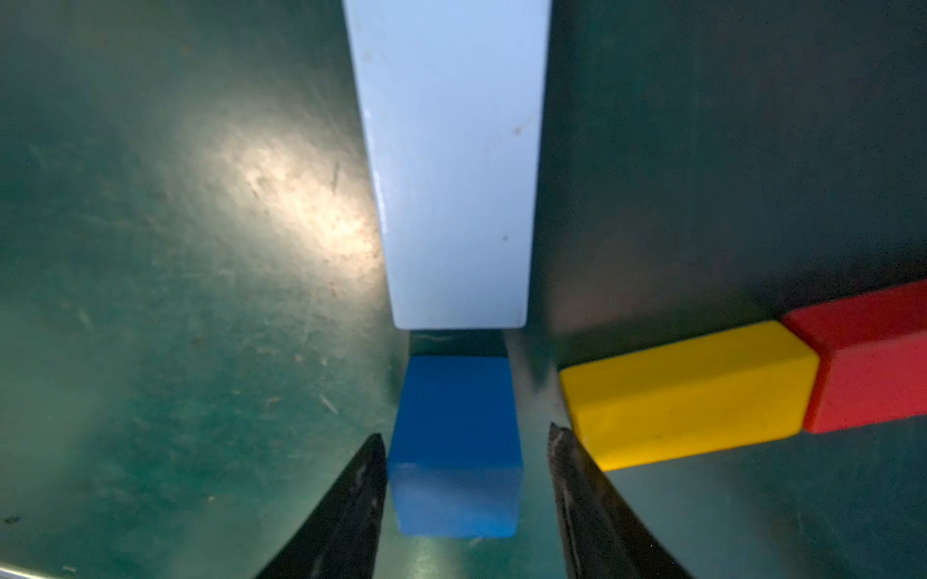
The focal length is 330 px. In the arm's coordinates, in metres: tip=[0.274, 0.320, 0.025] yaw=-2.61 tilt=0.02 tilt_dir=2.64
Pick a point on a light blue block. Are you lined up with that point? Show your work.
Light blue block: at (451, 165)
Going straight down, the gripper lands at: (477, 470)
Gap right in the image ≈ -0.008 m
Gap up in the image ≈ 0.080 m
Image right, in the arm's axes = (cos(yaw), sin(yaw)) = (cos(-2.61), sin(-2.61)) = (-0.862, -0.507)
Image up, in the arm's axes = (-sin(yaw), cos(yaw)) = (0.507, -0.862)
Move = gap right × image right + gap up × image up = -0.008 × (-0.862, -0.507) + 0.080 × (0.507, -0.862) = (0.047, -0.065) m
New position = tip + move = (0.274, 0.320) + (0.047, -0.065) = (0.321, 0.255) m
Length of the move = √(0.047² + (-0.065)²) = 0.080 m
Lined up (within 0.02 m)? 0.080 ≥ 0.02, so no
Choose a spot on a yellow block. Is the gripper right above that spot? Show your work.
Yellow block: at (687, 395)
Going straight down, the gripper lands at: (477, 470)
Gap right in the image ≈ 0.051 m
Gap up in the image ≈ 0.029 m
Image right, in the arm's axes = (cos(yaw), sin(yaw)) = (cos(-2.61), sin(-2.61)) = (-0.862, -0.507)
Image up, in the arm's axes = (-sin(yaw), cos(yaw)) = (0.507, -0.862)
Move = gap right × image right + gap up × image up = 0.051 × (-0.862, -0.507) + 0.029 × (0.507, -0.862) = (-0.029, -0.051) m
New position = tip + move = (0.274, 0.320) + (-0.029, -0.051) = (0.245, 0.269) m
Length of the move = √((-0.029)² + (-0.051)²) = 0.059 m
Lined up (within 0.02 m)? 0.059 ≥ 0.02, so no
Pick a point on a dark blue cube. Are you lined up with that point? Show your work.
Dark blue cube: at (453, 442)
Going straight down, the gripper lands at: (477, 470)
Gap right in the image ≈ -0.007 m
Gap up in the image ≈ 0.025 m
Image right, in the arm's axes = (cos(yaw), sin(yaw)) = (cos(-2.61), sin(-2.61)) = (-0.862, -0.507)
Image up, in the arm's axes = (-sin(yaw), cos(yaw)) = (0.507, -0.862)
Move = gap right × image right + gap up × image up = -0.007 × (-0.862, -0.507) + 0.025 × (0.507, -0.862) = (0.019, -0.018) m
New position = tip + move = (0.274, 0.320) + (0.019, -0.018) = (0.293, 0.302) m
Length of the move = √(0.019² + (-0.018)²) = 0.026 m
Lined up (within 0.02 m)? 0.026 ≥ 0.02, so no
